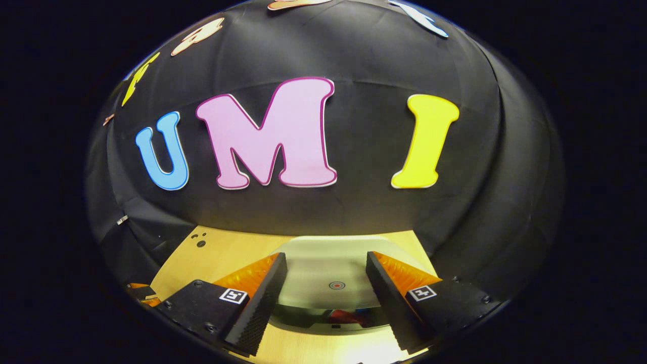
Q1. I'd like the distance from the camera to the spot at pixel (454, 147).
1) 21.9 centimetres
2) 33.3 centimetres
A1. 2)

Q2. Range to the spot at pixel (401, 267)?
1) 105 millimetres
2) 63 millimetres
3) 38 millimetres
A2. 1)

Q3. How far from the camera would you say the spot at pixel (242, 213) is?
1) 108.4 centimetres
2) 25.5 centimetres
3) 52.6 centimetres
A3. 3)

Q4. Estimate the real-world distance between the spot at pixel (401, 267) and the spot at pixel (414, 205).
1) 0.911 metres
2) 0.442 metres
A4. 2)

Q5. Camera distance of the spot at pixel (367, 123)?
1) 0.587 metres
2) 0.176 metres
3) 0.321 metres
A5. 3)

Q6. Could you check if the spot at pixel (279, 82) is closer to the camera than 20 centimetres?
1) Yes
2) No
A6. 2)

